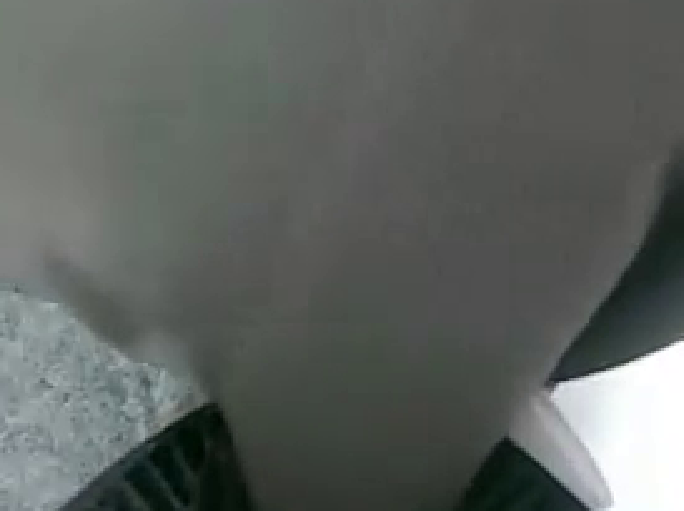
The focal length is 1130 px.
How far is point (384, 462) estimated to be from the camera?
12.6cm

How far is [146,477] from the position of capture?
117 mm

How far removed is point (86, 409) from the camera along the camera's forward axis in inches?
10.86

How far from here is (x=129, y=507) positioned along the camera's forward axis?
11.2 centimetres

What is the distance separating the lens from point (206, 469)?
0.120 meters

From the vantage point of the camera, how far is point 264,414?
0.129 m

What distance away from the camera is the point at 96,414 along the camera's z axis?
276mm
